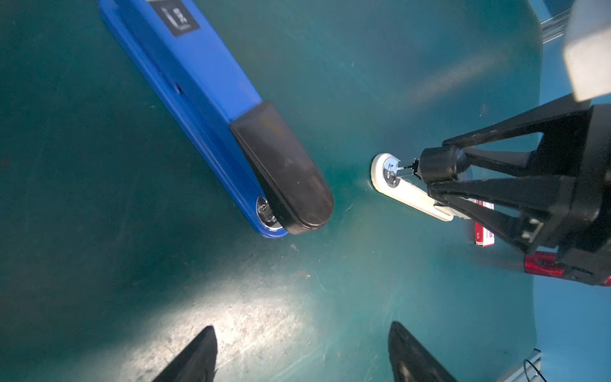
- Report the depth value at the white stapler at (406, 195). (Unit: inches) Just the number.
= 8.6
- Report the depth value at the blue stapler at (198, 75). (Unit: inches) Just the number.
= 3.7
- Report the depth value at the point at (116, 339). (Unit: inches) Just the number.
= 4.5
- Report the depth value at the point at (293, 350). (Unit: inches) Just the number.
= 6.6
- Report the depth value at the point at (266, 51). (Unit: inches) Just the number.
= 6.1
- Report the depth value at the point at (507, 48). (Unit: inches) Just the number.
= 15.2
